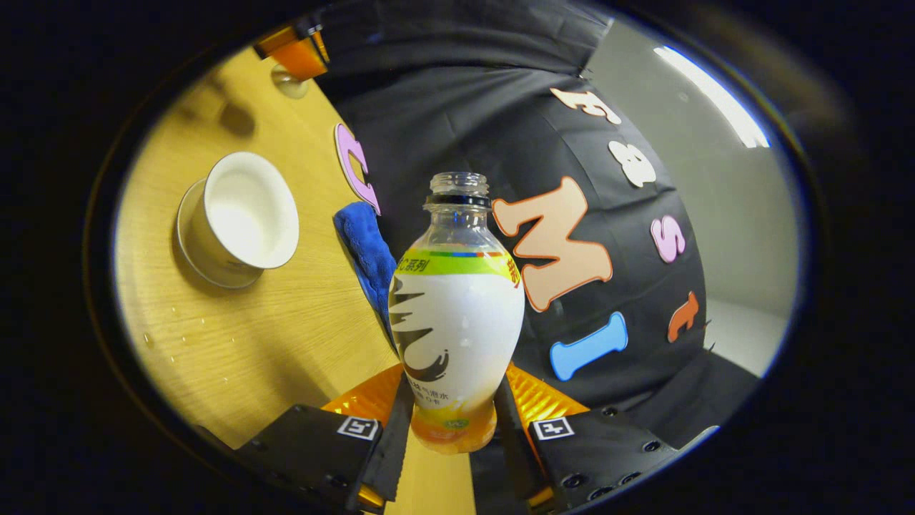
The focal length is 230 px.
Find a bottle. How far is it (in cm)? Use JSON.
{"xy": [455, 294], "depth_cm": 7.5}
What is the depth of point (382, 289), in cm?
45.0
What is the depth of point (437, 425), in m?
0.094
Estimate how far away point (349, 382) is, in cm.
25.7
